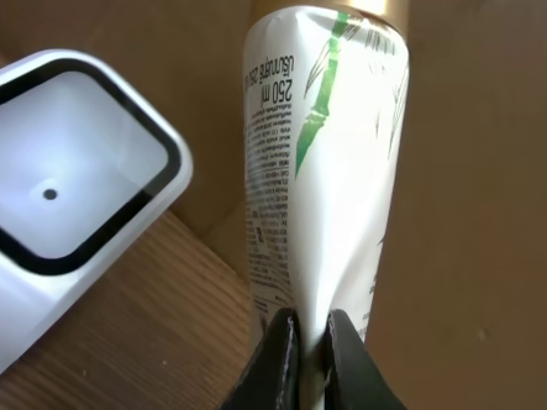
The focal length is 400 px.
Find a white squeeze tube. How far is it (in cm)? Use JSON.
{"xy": [324, 46], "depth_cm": 9.3}
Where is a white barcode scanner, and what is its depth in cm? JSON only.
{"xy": [56, 158], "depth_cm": 16.4}
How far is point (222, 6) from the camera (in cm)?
23.2
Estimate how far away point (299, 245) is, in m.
0.090
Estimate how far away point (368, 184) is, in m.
0.096
